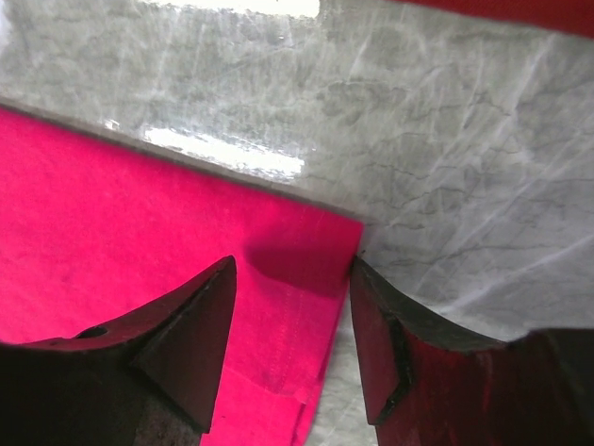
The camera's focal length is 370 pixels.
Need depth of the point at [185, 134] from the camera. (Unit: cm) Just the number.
15
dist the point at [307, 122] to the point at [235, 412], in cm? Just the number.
18
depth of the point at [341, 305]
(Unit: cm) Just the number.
16
